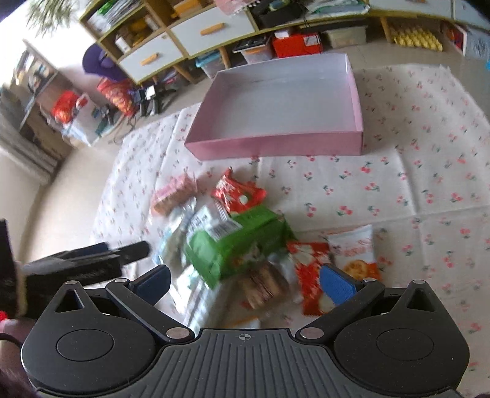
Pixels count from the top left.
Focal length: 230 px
<question>For a person standing where the camera is and facing the same way, which hand, right or left, is nearer to the cherry-print cloth at [419, 184]?</question>
<answer>right</answer>
<question>Which way, right or left, should the robot turn its wrist to bring the cherry-print cloth at [419, 184] to the middle of the picture?</question>
<answer>right</answer>
